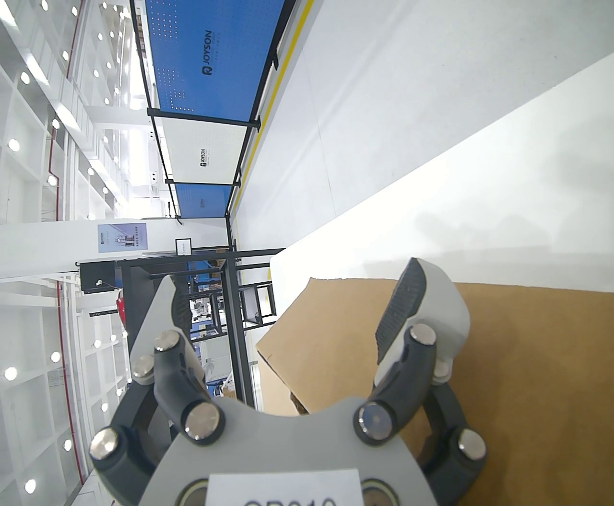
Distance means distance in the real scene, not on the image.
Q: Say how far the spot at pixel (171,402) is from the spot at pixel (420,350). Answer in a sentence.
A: The actual distance between the spot at pixel (171,402) and the spot at pixel (420,350) is close to 7.2 cm.
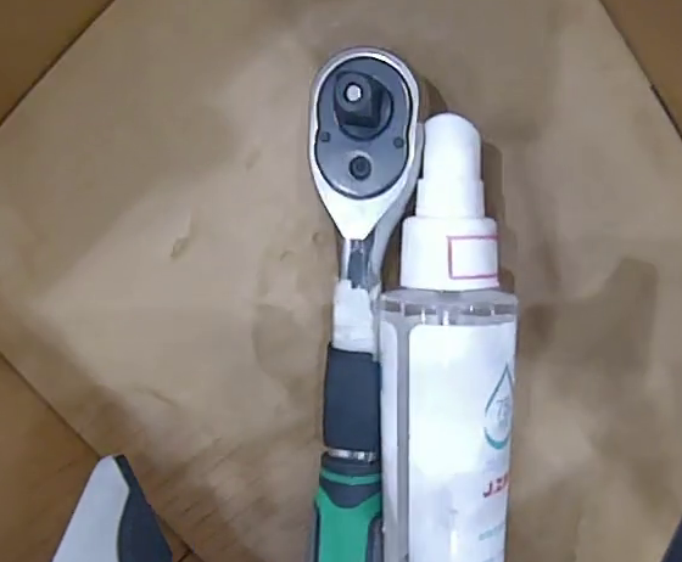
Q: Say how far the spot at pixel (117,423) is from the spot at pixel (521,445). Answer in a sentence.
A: The actual distance between the spot at pixel (117,423) and the spot at pixel (521,445) is close to 14.4 cm.
